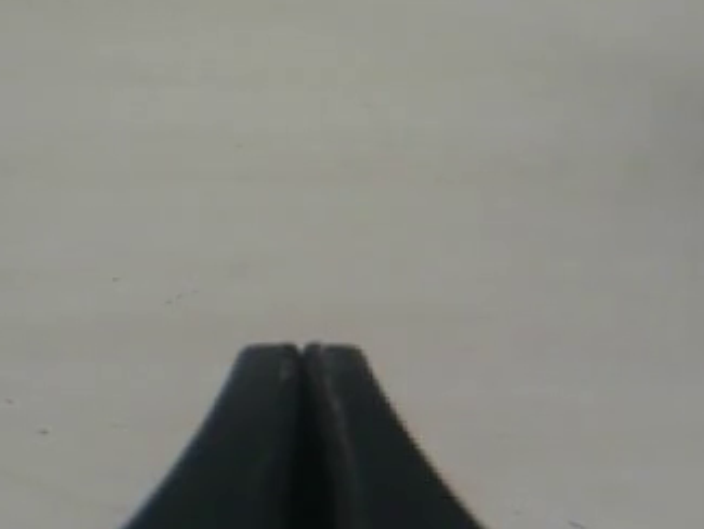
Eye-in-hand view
What's the distance between point 211,291 and the table at 263,102 in m?
0.124m
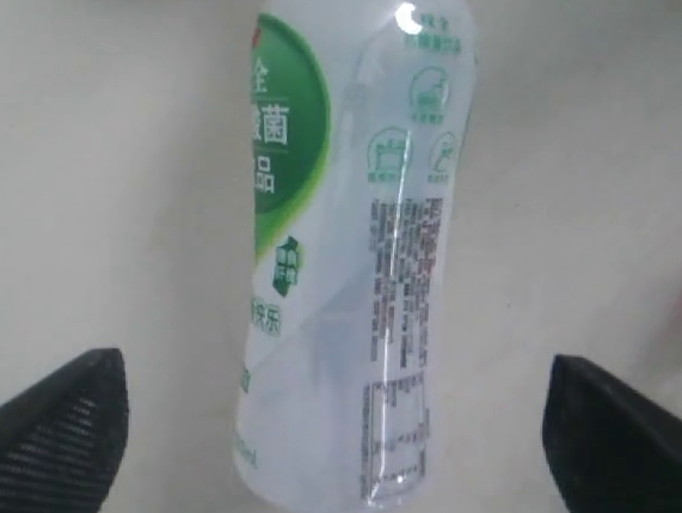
What's the distance between the table at 102,158 and the green-label bottle at 350,254 in m?
0.118m
